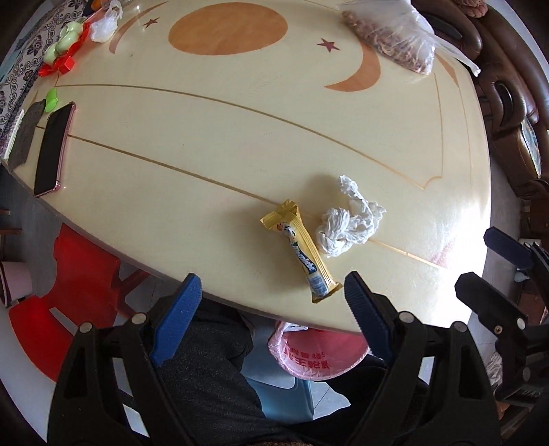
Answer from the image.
**closest to cam between pixel (x=340, y=226) and pixel (x=328, y=78)? Answer in a sentence.**
Between pixel (x=340, y=226) and pixel (x=328, y=78), the lens is nearest to pixel (x=340, y=226).

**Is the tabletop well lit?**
Yes, the tabletop is brightly lit and its details are easy to see.

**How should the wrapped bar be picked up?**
Gently, across its narrow middle.

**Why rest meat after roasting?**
Resting helps the meat hold on to its juices when it is sliced.

**Give the depth of pixel (x=278, y=349) relative to the camera. Tell me briefly.**
Looking through the camera, pixel (x=278, y=349) is about 40.0 centimeters away.

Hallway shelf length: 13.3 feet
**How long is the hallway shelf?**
The hallway shelf is 13.3 feet long.

**What's the depth to pixel (x=445, y=165)? Tell me briefly.**
Measured from the camera, pixel (x=445, y=165) is 26.1 centimeters away.

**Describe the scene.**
A pale table decorated with moon and star shapes holds a wrapped bar, a crumpled white item and some bags. A dark phone lies near the left edge. A red chair and a pink basin are below the table, and brown leather seating is at the upper right.

**Looking at this photo, is the yellow snack wrapper located at (x=302, y=253) farther from the camera than pixel (x=417, y=117)?**
No.

